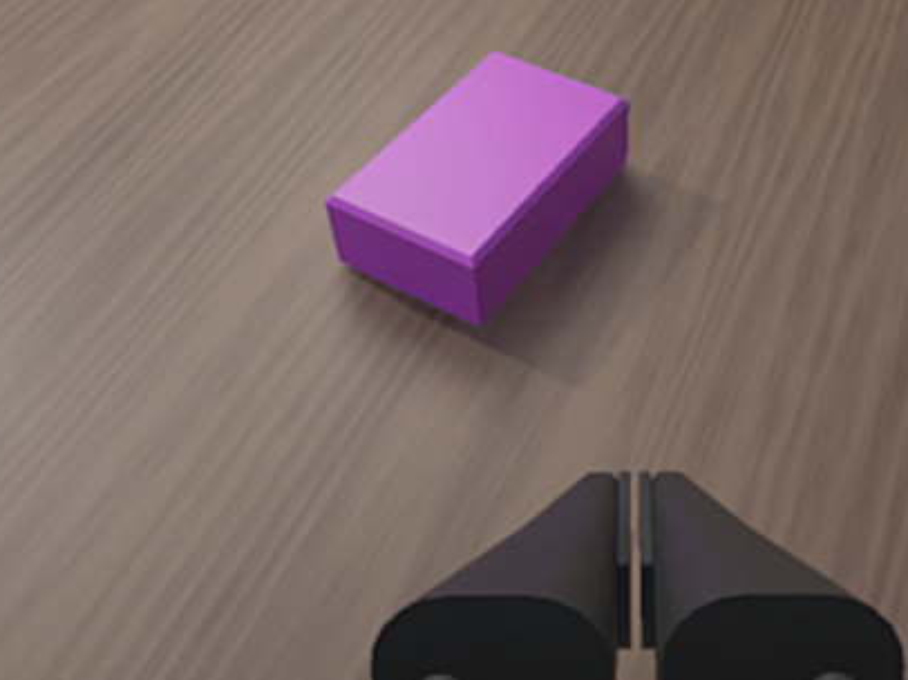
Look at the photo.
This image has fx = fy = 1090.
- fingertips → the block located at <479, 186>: 8 cm
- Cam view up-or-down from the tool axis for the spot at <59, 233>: Up
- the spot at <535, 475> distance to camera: 19 cm
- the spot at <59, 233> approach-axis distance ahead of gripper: 8 cm
